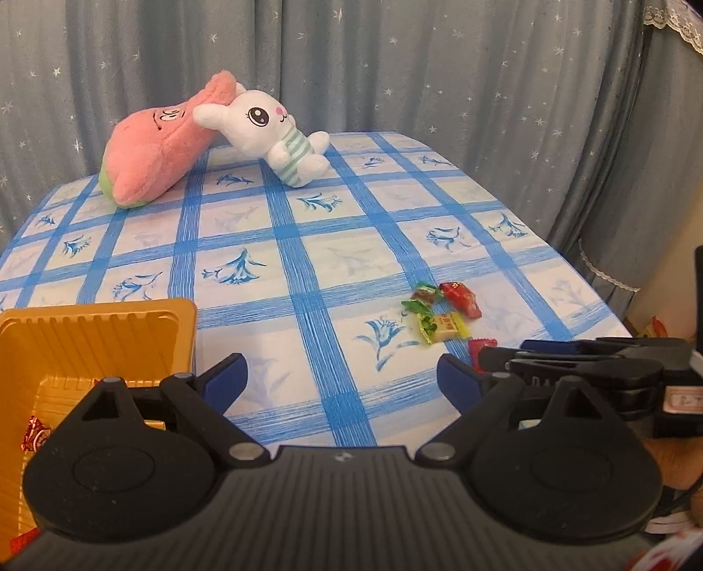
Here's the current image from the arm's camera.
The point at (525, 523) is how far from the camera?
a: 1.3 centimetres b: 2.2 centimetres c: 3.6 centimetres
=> c
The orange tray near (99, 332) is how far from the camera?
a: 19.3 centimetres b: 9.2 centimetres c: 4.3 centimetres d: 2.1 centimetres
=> a
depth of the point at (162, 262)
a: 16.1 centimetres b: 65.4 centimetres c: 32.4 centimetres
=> c
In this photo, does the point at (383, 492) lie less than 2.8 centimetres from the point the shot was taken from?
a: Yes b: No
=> b
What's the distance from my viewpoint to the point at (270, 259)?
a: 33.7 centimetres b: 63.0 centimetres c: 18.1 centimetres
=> a
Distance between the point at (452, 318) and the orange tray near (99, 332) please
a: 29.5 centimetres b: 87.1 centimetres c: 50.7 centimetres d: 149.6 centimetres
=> a
